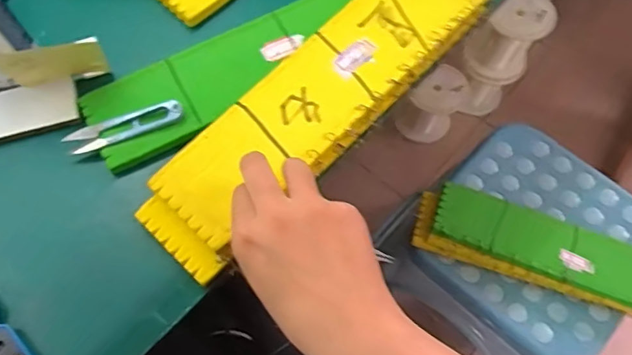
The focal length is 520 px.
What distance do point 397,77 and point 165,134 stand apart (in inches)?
7.87

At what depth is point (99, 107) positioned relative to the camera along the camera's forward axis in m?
0.437

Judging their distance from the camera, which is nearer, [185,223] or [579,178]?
[185,223]

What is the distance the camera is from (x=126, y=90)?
44.2cm

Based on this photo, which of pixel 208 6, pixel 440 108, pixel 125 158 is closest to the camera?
pixel 125 158

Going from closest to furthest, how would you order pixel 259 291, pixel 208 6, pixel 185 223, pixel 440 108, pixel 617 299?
pixel 259 291 → pixel 185 223 → pixel 208 6 → pixel 617 299 → pixel 440 108

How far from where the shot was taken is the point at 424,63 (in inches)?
18.02

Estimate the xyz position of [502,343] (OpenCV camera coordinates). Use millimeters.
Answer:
(237, 214, 690)

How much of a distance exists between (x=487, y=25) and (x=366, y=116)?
2.985 feet

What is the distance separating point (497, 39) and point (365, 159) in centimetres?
47.8

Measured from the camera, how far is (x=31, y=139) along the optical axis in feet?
1.382

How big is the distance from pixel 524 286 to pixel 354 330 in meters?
0.480

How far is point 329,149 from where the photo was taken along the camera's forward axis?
420 millimetres

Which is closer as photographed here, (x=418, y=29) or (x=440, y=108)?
(x=418, y=29)

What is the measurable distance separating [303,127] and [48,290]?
9.48 inches

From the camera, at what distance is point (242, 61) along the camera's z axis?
490 millimetres

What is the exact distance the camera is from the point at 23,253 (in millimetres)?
389

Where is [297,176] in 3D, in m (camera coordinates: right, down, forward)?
(-0.014, 0.000, 0.355)

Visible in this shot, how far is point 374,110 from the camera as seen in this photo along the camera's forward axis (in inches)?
17.25

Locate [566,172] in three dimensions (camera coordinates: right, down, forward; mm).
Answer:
(351, -6, 779)

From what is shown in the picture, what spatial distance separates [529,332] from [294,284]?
0.490m

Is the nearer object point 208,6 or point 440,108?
point 208,6

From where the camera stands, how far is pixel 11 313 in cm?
36.7
